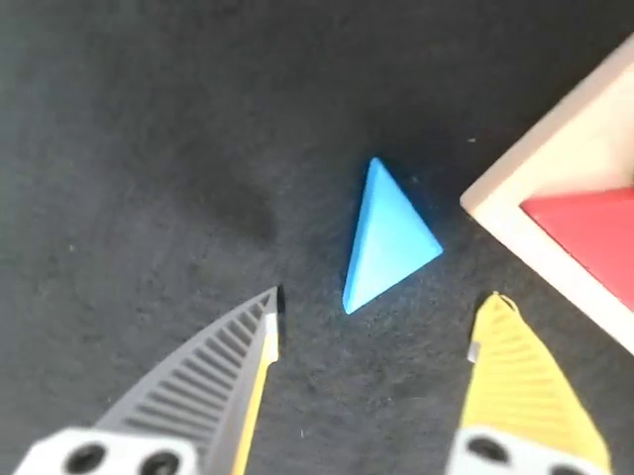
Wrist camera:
What's the camera's distance to the blue triangle at (389, 238)? Answer: Approximately 12.3cm.
Please give distance of the blue triangle at (389, 238) from the spot at (28, 304). Answer: Estimated: 10.4cm.
closest to cam between the spot at (195, 398) and the spot at (28, 304)? Answer: The spot at (195, 398) is closer to the camera.
Distance of the spot at (390, 359) from camera < 8cm? Answer: No
So how far away from us is the spot at (502, 245) in this picture? Answer: About 13.6cm.
Give me the depth of the spot at (225, 43). Answer: Close to 10.0cm.
